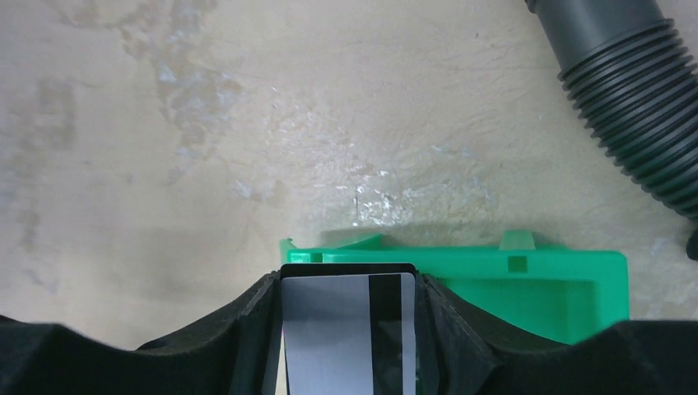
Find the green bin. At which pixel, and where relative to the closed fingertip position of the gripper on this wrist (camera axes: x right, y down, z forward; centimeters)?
(527, 288), offset (10.2, 1.4, 6.0)

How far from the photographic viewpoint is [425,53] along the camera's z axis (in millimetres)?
224

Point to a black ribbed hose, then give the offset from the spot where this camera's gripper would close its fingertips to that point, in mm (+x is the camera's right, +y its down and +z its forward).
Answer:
(634, 99), offset (119, -79, 1)

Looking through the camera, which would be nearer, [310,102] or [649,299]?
[649,299]

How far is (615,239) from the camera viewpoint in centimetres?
18.9

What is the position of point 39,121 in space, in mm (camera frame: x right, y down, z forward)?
(-362, -92, 405)

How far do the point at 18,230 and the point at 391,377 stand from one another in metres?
0.52

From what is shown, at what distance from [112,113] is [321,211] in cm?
25.4

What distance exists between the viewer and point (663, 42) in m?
0.14

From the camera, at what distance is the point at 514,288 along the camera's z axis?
209 millimetres

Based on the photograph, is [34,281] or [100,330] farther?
[34,281]

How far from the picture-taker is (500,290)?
0.21m

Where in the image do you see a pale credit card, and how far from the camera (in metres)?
(329, 337), 0.139 metres

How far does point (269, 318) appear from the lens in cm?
11.3

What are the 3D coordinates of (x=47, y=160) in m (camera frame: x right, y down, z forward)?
(-0.351, -0.048, 0.403)

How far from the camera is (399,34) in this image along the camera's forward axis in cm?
23.1

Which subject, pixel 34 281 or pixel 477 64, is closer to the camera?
pixel 477 64

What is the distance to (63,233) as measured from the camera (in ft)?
1.30

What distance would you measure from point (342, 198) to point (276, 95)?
9.6 centimetres

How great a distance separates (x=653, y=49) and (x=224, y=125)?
27.4 centimetres
